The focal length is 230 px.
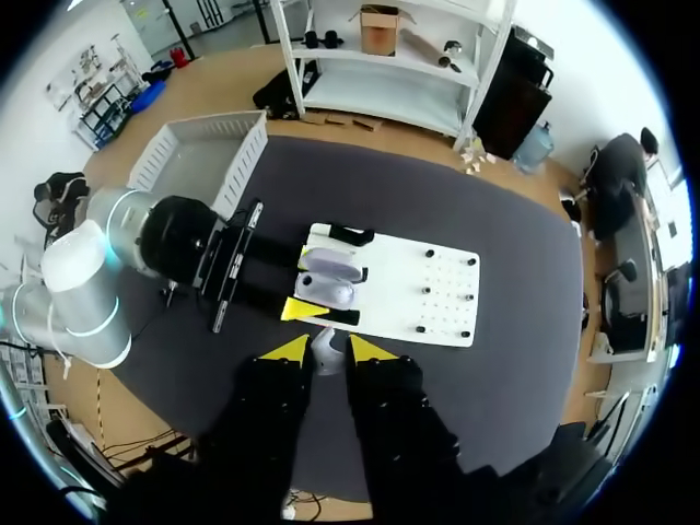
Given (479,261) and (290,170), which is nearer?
(479,261)

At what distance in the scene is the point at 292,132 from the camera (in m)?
1.424

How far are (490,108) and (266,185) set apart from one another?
1.618 metres

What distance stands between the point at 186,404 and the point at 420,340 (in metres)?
0.429

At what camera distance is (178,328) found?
1.106 ft

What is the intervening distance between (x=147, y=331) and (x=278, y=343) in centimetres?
29.6

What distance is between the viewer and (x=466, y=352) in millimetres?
308

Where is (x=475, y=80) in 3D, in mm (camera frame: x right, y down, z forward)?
(743, -938, 798)

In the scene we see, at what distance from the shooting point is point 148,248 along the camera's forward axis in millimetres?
131

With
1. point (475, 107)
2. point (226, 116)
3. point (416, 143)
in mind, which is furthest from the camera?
point (416, 143)

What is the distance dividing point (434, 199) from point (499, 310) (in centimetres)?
23.4

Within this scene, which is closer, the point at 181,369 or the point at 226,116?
the point at 181,369

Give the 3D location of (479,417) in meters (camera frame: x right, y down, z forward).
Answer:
(0.248, 0.281, 0.269)

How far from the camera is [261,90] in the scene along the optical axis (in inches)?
55.63

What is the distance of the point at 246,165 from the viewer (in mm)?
400

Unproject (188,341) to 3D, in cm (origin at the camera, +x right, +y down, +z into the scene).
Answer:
(-26.3, 15.4, 33.0)

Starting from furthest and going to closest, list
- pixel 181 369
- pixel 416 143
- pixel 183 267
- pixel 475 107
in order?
pixel 416 143
pixel 475 107
pixel 181 369
pixel 183 267

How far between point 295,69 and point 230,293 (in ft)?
4.964

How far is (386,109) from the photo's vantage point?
4.169ft

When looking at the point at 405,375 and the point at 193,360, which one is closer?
the point at 405,375

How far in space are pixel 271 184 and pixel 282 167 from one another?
0.043 meters

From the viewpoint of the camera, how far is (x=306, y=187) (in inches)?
16.16

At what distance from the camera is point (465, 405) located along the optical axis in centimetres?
28.0
